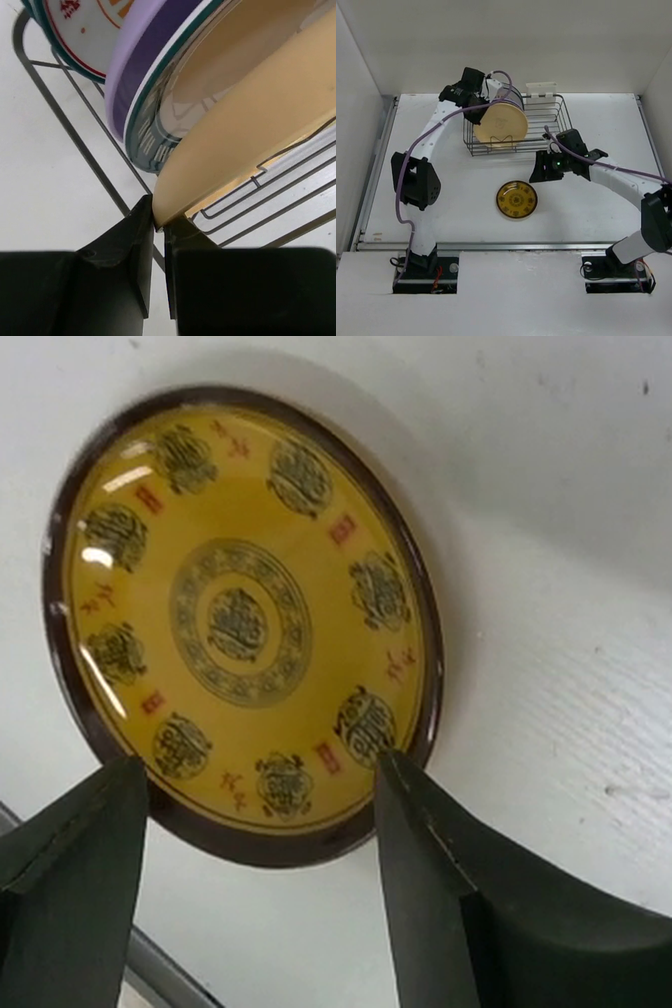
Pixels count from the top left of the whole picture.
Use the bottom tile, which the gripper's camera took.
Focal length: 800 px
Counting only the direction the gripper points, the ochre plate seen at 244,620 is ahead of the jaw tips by 92 millimetres.
